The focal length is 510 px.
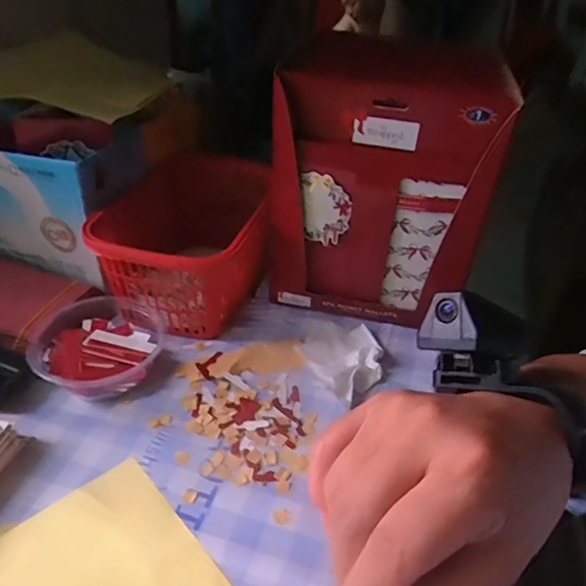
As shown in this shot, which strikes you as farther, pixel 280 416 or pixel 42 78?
pixel 42 78

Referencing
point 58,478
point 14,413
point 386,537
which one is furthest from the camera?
point 14,413

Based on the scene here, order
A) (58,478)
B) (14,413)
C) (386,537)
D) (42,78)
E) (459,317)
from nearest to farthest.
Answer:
(386,537), (459,317), (58,478), (14,413), (42,78)

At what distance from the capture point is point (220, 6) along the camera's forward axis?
1725mm

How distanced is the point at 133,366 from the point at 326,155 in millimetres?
255

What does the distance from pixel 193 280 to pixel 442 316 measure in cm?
27.2

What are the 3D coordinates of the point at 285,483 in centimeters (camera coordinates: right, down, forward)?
(-0.6, 14.7, 39.4)

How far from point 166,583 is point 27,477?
140mm

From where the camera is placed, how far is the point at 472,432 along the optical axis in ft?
0.60

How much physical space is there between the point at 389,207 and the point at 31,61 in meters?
0.41

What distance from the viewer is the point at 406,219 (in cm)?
47.4

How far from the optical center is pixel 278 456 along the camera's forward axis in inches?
16.14

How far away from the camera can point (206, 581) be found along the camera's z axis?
33.3cm

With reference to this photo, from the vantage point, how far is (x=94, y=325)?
49.2cm

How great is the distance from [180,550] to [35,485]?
12.6cm

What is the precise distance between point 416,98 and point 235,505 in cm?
34.7

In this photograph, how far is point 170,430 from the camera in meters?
0.43

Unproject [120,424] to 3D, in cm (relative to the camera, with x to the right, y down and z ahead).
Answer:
(-14.4, 11.0, 42.7)

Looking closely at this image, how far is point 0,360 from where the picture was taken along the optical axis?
468mm

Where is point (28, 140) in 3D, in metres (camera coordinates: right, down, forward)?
(-0.251, -0.145, 0.484)

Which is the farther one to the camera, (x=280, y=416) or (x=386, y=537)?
(x=280, y=416)

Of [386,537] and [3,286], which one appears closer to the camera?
[386,537]

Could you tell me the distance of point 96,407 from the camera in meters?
0.44
